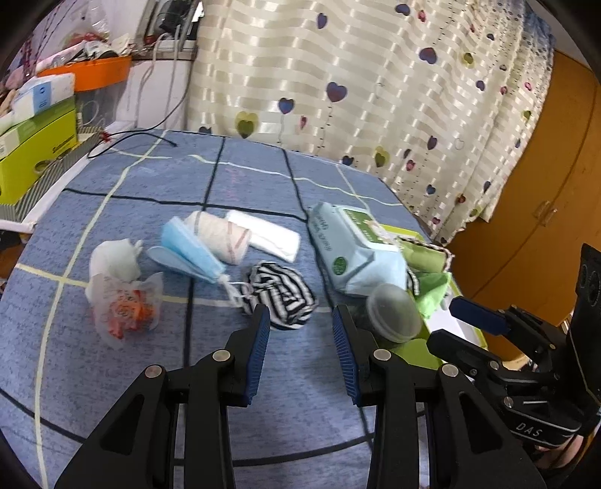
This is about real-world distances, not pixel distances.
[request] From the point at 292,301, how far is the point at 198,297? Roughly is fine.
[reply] 10 centimetres
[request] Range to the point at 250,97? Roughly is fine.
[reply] 49 centimetres
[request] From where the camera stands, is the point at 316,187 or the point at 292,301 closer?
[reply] The point at 292,301
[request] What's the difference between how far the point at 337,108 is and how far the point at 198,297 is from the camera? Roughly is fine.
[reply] 39 centimetres
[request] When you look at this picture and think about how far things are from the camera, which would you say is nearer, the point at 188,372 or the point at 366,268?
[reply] The point at 188,372
